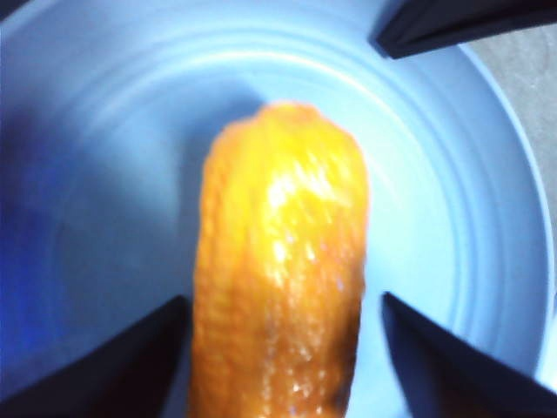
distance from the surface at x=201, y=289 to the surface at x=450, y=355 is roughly 6.5cm
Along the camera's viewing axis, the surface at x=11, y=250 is 12.4cm out.
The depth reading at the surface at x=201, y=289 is 11.1cm.
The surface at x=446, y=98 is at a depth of 16.5cm.
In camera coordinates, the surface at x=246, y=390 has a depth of 10.4cm.
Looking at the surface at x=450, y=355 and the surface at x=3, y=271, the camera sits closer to the surface at x=450, y=355.
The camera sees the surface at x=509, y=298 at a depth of 16.6cm.
